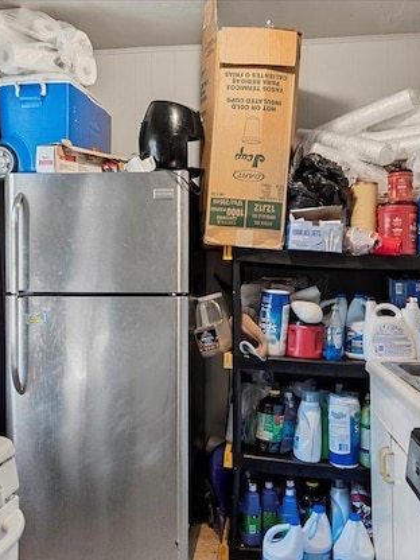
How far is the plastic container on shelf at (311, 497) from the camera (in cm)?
229.5
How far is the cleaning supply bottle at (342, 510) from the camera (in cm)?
217.0
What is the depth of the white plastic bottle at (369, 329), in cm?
207.8
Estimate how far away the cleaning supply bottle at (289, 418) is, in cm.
226.8
